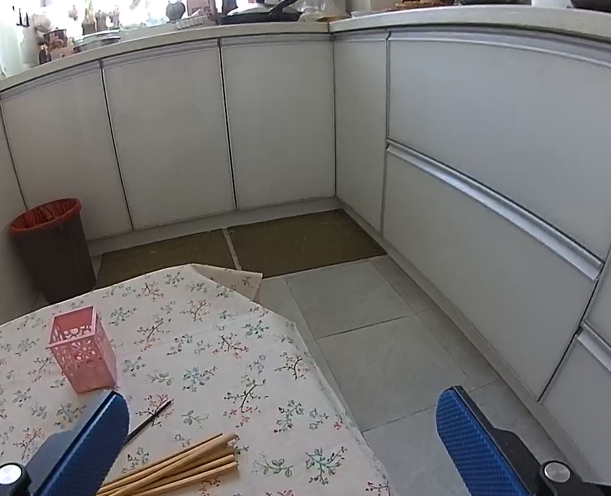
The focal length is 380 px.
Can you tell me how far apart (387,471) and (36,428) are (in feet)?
1.972

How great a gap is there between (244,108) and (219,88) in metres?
0.117

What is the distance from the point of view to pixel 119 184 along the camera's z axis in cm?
122.9

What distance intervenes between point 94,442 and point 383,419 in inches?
28.87

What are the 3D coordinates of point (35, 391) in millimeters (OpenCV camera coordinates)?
(-419, 212, 447)

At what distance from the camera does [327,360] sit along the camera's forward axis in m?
0.869

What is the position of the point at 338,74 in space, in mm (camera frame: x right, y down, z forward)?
(124, -629, 1271)

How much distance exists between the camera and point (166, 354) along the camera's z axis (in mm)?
531

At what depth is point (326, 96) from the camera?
1328 millimetres

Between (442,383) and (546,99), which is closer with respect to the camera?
(546,99)

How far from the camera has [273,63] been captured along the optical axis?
3.984 feet

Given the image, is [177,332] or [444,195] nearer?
[177,332]

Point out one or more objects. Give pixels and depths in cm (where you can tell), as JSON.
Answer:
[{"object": "red liner", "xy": [49, 215]}, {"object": "pink perforated holder", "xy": [82, 351], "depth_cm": 43.0}, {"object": "floral tablecloth", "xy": [290, 472], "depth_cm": 36.4}]

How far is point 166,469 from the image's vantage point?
1.145ft

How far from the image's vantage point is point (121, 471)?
35.1cm

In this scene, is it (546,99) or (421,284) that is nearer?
(546,99)

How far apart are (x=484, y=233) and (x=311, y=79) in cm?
86.4

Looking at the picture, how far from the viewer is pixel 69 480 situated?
0.063m
